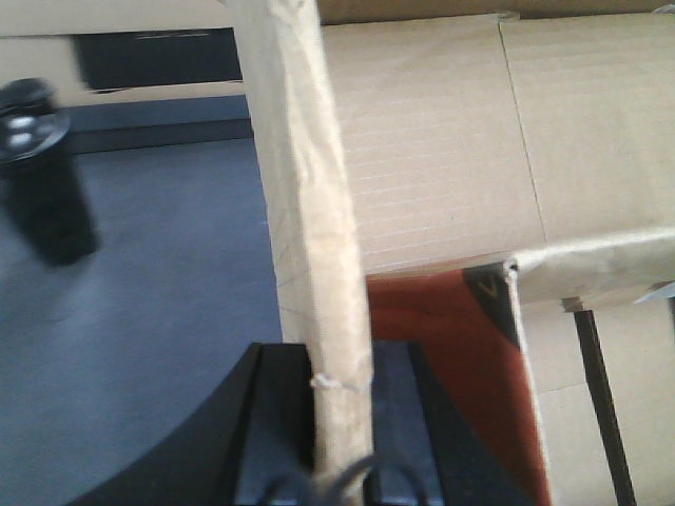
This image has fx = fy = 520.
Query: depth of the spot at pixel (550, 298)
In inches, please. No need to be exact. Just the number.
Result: 9
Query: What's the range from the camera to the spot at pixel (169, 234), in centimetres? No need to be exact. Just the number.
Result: 70
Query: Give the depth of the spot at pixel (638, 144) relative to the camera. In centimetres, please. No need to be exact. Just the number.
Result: 33
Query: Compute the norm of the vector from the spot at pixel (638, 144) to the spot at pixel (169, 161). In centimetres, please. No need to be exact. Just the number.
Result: 61
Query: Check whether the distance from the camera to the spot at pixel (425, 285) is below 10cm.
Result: no
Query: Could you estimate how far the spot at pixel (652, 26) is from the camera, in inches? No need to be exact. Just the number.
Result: 13
